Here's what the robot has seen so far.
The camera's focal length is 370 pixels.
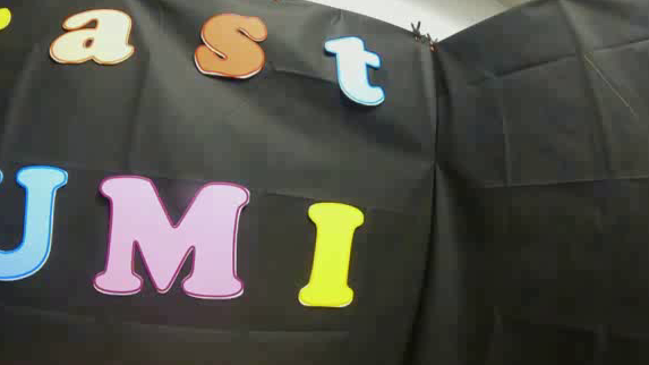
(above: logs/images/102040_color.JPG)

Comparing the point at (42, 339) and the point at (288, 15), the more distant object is the point at (288, 15).
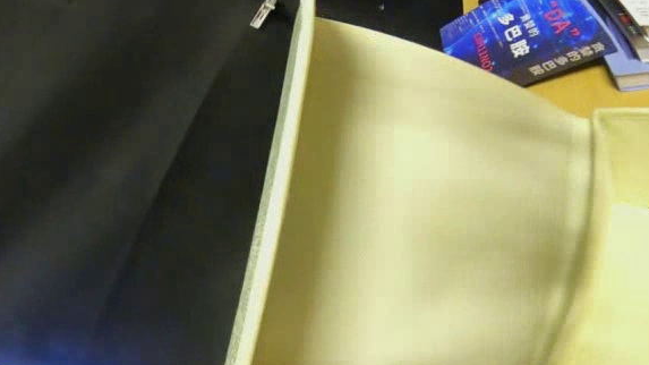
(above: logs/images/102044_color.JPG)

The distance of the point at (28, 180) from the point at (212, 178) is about fifteen inches.
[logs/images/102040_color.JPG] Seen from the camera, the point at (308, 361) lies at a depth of thirty-four inches.
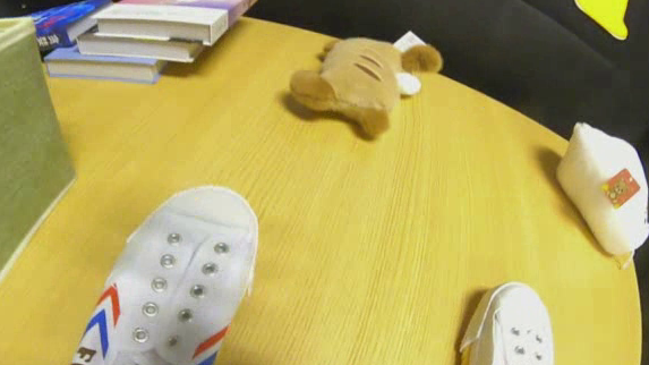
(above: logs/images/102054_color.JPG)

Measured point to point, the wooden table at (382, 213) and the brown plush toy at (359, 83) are seven inches apart.
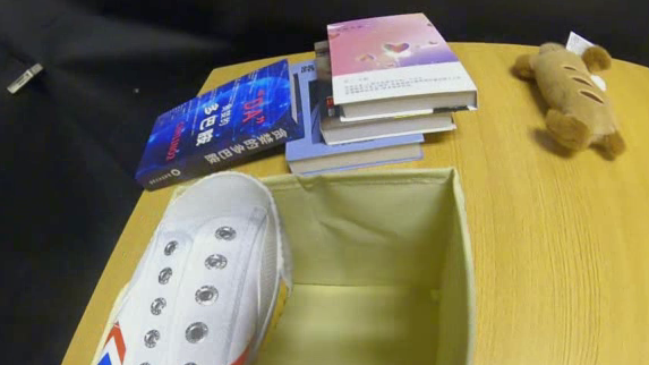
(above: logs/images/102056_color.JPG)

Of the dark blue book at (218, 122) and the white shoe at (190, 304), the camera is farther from the dark blue book.
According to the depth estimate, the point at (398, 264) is twelve inches from the camera.
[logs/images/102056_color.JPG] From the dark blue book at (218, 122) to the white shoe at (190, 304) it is sixteen inches.
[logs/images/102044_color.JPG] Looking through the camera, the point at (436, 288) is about seven inches away.
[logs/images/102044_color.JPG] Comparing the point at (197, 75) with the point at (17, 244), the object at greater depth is the point at (197, 75).
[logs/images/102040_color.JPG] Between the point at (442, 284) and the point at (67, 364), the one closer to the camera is the point at (67, 364).
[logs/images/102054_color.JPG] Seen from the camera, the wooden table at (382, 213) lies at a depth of thirteen inches.
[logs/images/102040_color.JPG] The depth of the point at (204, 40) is thirty-seven inches.
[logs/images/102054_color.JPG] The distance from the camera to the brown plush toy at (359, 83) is sixteen inches.
